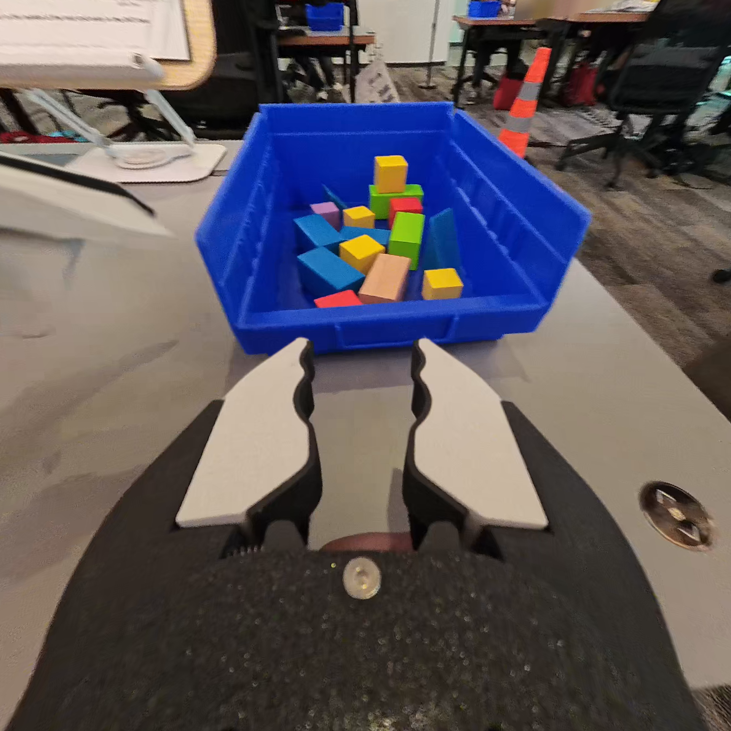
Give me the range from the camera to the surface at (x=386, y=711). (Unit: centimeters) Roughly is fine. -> 4
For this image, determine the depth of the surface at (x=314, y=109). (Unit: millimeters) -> 336
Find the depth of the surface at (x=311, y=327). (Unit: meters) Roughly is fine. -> 0.19
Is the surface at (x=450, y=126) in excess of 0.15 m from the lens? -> yes
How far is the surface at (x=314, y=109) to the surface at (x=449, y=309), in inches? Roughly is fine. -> 12
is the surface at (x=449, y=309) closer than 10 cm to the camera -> no
